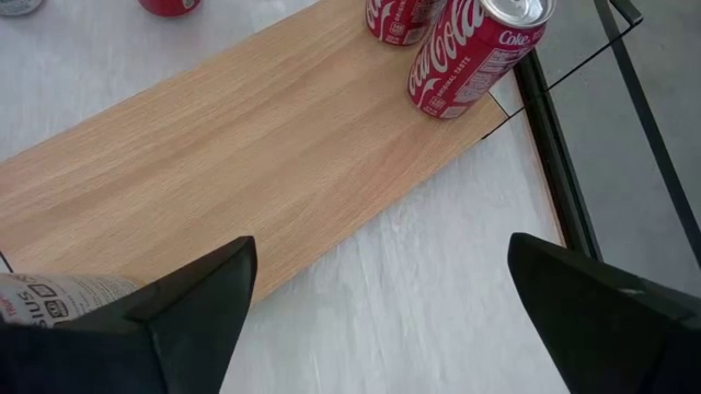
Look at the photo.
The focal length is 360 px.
distance from fingertips to the red cola can @ (398,18): 25 centimeters
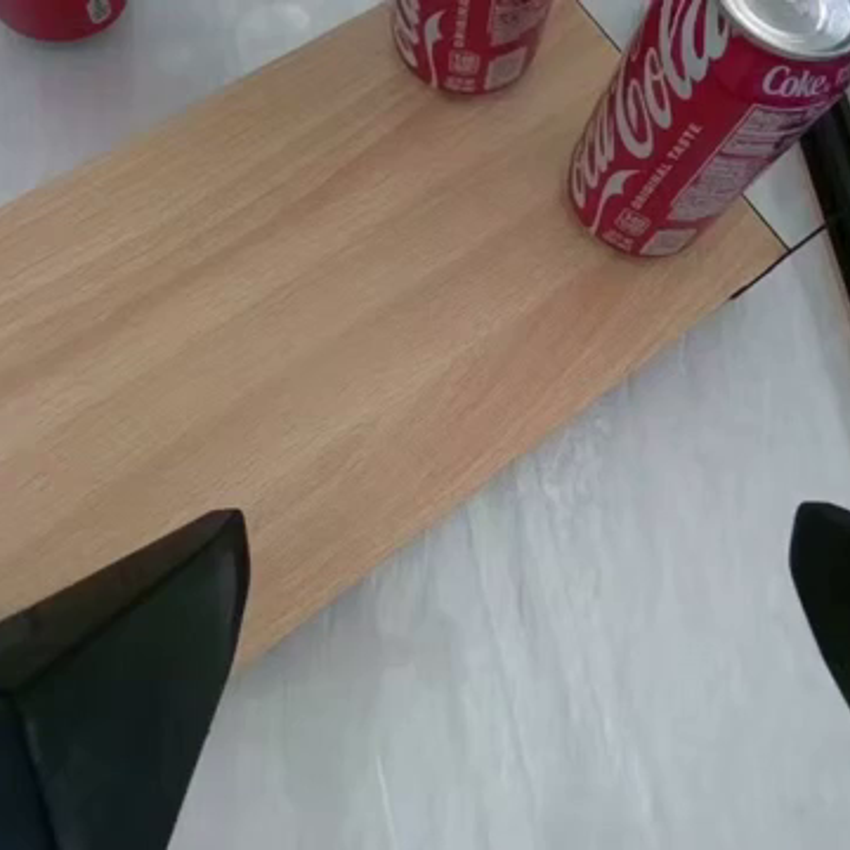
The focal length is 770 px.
distance from fingertips to the can @ (468,38): 25 centimeters
